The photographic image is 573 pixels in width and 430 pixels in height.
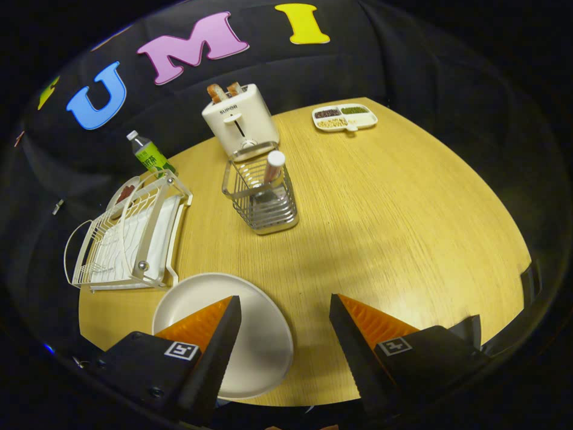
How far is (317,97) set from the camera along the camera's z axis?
24.25 inches

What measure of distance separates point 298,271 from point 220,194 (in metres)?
0.24

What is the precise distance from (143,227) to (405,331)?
19.86 inches

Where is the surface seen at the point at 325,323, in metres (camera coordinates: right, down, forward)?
(0.042, 0.133, 0.179)

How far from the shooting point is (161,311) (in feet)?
0.66

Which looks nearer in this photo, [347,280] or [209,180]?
[347,280]

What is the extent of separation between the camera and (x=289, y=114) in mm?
539

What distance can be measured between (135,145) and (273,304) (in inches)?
20.71

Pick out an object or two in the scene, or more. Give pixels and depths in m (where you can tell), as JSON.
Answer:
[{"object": "white dish rack", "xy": [129, 239], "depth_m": 0.372}, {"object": "wooden table", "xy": [389, 227], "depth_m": 0.229}, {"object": "white plate", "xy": [250, 336], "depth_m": 0.184}, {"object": "white toaster", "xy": [240, 118], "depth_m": 0.326}, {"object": "seasoning bottle", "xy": [273, 170]}, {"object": "wire basket", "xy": [262, 200]}]

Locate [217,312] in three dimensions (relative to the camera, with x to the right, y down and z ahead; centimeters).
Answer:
(-4.6, 7.4, 11.1)

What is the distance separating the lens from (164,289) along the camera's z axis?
253 millimetres

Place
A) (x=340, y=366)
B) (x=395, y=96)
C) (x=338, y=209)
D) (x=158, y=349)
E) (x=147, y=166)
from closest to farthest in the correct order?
(x=158, y=349), (x=340, y=366), (x=338, y=209), (x=147, y=166), (x=395, y=96)

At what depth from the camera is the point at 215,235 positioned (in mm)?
307

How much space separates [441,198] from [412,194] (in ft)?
0.17

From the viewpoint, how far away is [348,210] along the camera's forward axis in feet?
0.87

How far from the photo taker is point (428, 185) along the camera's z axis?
25.0 centimetres

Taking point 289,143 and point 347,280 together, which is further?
point 289,143

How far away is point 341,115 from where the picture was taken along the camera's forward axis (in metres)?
0.41
